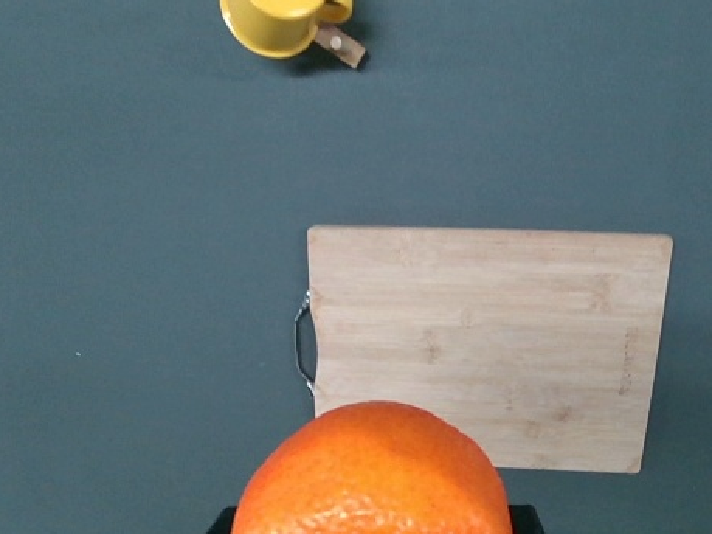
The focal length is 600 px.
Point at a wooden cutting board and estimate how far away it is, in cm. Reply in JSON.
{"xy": [518, 334], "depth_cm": 56.8}
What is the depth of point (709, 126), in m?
0.51
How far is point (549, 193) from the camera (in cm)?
54.0
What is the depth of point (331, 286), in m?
0.57
